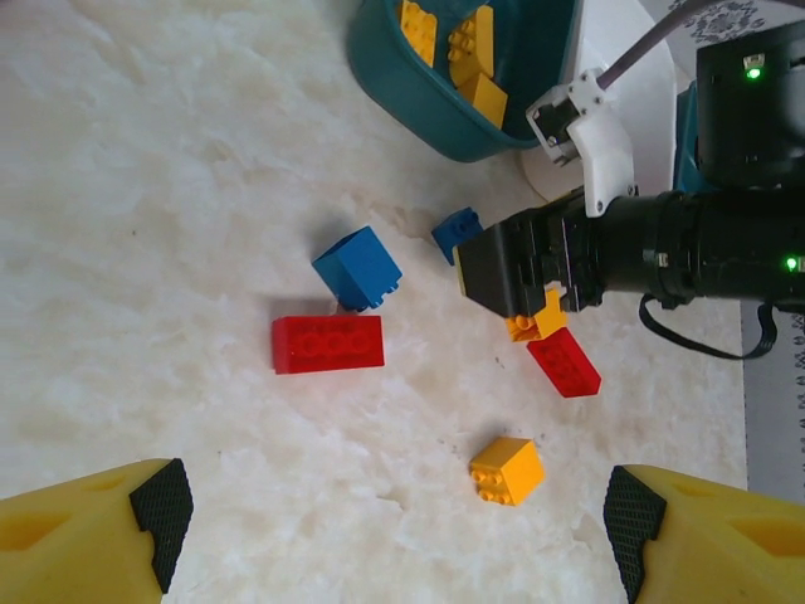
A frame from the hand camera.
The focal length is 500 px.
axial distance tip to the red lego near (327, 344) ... 17.7 centimeters
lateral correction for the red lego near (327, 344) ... Left
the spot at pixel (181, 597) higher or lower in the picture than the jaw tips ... Lower
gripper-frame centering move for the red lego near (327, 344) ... Left: 4.0 centimeters; down: 7.3 centimeters
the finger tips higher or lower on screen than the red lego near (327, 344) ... Lower
